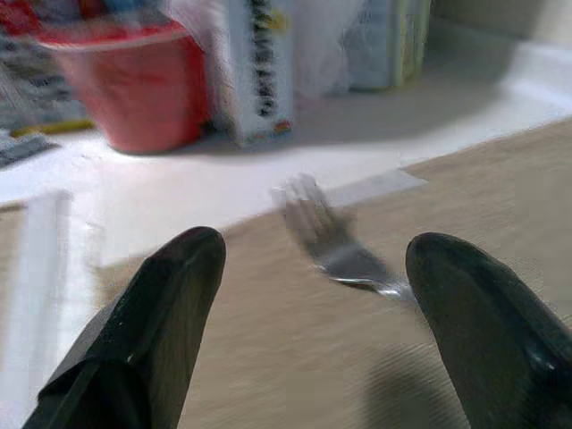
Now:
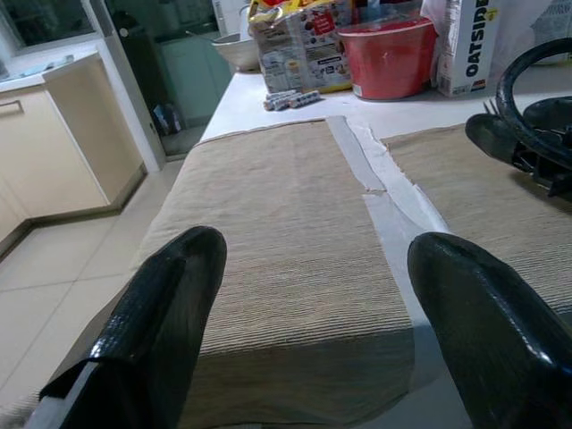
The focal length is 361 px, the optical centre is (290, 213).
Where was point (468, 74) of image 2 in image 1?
[262, 114]
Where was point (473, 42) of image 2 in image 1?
[258, 67]
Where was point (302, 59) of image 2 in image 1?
[2, 77]
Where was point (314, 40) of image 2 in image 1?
[11, 46]
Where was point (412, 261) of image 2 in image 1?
on the gripper
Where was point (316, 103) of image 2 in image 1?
[39, 156]
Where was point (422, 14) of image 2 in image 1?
[169, 14]
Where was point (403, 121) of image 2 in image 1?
[159, 209]
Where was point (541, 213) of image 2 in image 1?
out of view
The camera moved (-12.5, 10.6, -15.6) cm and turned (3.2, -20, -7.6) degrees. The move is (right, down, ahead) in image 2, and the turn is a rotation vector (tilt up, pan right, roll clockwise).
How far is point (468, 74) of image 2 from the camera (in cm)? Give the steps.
Match in image 1: (262, 114)
Lens distortion: small
Corrected for the turn = (262, 114) rotated by (-3.2, 20, 7.6) degrees = (402, 138)
Shift in x = 402 - 468 = -66 px
Pixels from centre = 402 - 290 = 112 px
Depth = (focal length * move right - pixels from centre * move ahead) / shift = (361 * (-12.5) - 112 * (-15.6)) / (-66) = (-4512.5 - (-1747.2)) / (-66) = -2765.3 / (-66) = 41.9 cm
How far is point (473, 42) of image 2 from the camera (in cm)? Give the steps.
Match in image 1: (258, 67)
Lens distortion: small
Corrected for the turn = (258, 67) rotated by (-3.2, 20, 7.6) degrees = (404, 90)
Shift in x = 404 - 473 = -69 px
Pixels from centre = 404 - 290 = 114 px
Depth = (focal length * move right - pixels from centre * move ahead) / shift = (361 * (-12.5) - 114 * (-15.6)) / (-69) = (-4512.5 - (-1778.4)) / (-69) = -2734.1 / (-69) = 39.6 cm
